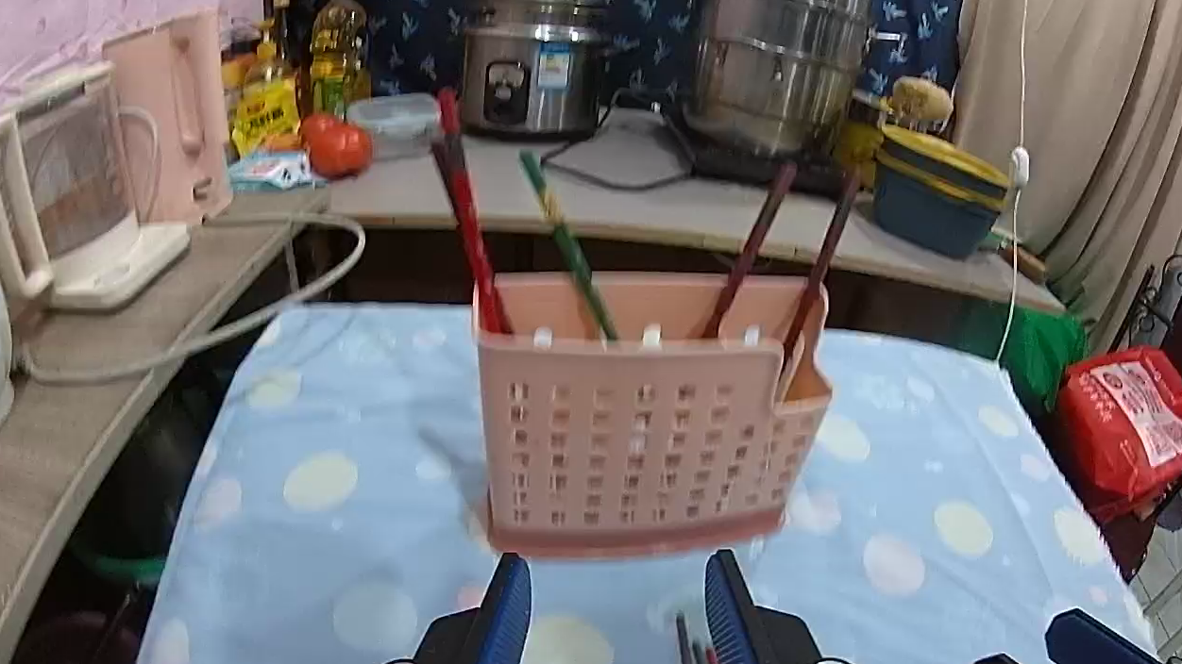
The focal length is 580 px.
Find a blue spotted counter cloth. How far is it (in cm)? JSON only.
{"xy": [932, 544], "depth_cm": 35.2}
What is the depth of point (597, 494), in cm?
29.8
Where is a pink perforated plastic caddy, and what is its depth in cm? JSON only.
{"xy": [659, 438], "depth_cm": 27.6}
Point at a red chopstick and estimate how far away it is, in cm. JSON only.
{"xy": [727, 302], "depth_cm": 30.0}
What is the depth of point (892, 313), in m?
0.85
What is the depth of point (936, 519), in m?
0.37
